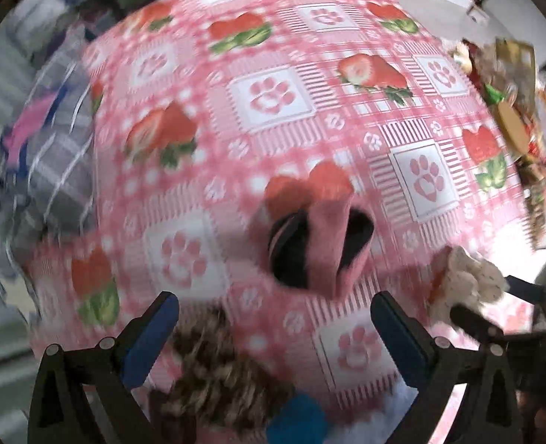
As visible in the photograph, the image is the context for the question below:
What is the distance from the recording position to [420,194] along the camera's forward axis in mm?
185

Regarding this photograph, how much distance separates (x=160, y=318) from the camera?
85 millimetres

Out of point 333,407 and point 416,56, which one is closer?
point 333,407

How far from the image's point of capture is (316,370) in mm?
170

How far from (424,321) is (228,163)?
0.237 m

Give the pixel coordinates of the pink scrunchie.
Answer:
(317, 231)

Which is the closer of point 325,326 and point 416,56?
point 325,326

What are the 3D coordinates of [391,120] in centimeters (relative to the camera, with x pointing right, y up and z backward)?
(12.0, 10.4, -19.4)

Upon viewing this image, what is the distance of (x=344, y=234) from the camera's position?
12.8 centimetres

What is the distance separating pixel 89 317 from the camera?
177 mm

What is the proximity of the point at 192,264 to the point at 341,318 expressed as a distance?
13.5 centimetres

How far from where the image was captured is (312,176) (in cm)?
18.9

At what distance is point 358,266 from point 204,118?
7.32 inches

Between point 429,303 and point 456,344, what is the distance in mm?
78

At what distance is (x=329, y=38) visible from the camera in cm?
20.8

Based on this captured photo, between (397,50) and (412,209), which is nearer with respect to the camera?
(412,209)

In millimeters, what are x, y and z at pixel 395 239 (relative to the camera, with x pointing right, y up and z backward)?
(108, -15, -182)

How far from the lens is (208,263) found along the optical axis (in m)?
0.182
